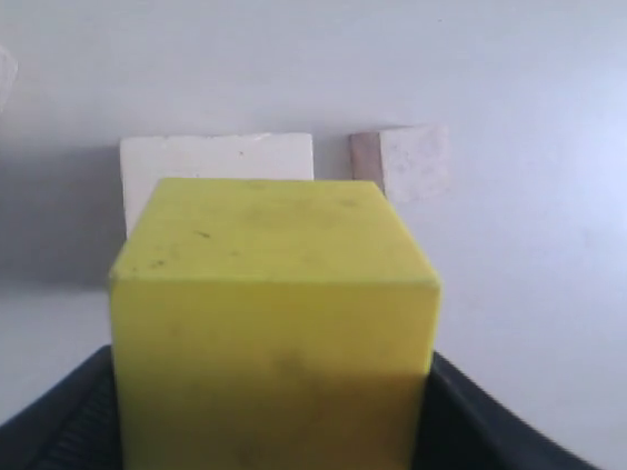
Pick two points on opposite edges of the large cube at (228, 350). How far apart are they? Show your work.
Physical size: about 5.8 cm
Endpoints: (113, 350), (430, 350)
Size in the image = 430 - 113 = 317 px
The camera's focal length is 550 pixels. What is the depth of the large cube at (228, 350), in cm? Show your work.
Depth = focal length * physical size / size in the image = 550 * 5.8 / 317 = 10.1 cm
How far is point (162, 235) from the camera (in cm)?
11.0
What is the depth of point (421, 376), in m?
0.10
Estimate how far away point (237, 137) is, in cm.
22.3
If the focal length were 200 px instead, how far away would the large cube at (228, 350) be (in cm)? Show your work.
Depth = focal length * physical size / size in the image = 200 * 5.8 / 317 = 3.7 cm
